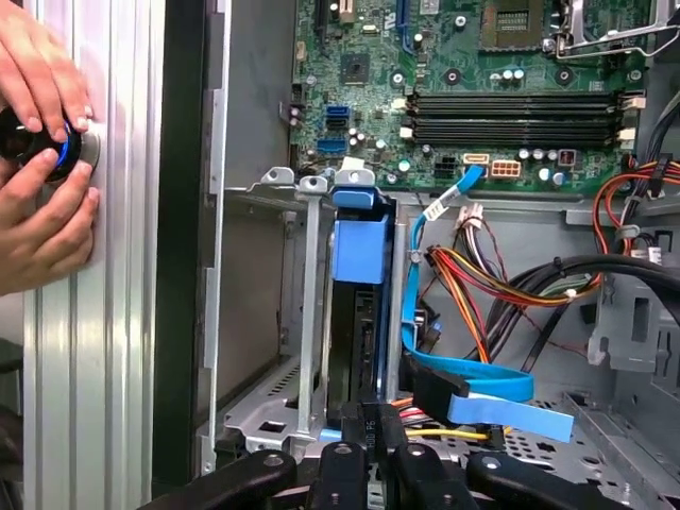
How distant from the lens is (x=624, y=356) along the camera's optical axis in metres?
0.252

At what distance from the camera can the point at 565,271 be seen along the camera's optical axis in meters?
0.256

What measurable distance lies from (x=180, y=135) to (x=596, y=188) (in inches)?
10.67

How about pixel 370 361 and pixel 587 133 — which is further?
pixel 587 133

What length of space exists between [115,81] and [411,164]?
0.918 ft

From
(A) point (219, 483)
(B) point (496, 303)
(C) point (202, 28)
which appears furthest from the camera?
(B) point (496, 303)

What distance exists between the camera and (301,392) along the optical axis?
19.2 centimetres

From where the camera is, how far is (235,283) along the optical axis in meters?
0.255

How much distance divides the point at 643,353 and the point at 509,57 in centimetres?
21.5

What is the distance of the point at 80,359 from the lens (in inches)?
15.52

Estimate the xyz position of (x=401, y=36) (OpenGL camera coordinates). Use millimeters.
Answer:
(46, 167, -312)

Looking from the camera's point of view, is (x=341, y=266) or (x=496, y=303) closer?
(x=341, y=266)

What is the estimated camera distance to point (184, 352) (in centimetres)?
18.0

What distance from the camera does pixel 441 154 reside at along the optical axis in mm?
309

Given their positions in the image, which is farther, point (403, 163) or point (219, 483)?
point (403, 163)

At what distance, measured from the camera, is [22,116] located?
0.328 m

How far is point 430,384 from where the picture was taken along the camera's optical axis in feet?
0.427

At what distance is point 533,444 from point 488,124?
0.686 ft

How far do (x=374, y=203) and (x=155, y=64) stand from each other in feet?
0.983

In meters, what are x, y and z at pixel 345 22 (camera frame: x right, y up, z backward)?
(0.005, 0.182, -0.319)

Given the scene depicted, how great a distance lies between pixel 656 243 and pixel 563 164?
7.6 centimetres

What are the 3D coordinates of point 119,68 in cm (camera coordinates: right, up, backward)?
(-19.9, 17.3, -37.6)

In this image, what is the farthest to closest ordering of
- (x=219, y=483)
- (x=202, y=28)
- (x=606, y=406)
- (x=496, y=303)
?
(x=606, y=406)
(x=496, y=303)
(x=202, y=28)
(x=219, y=483)
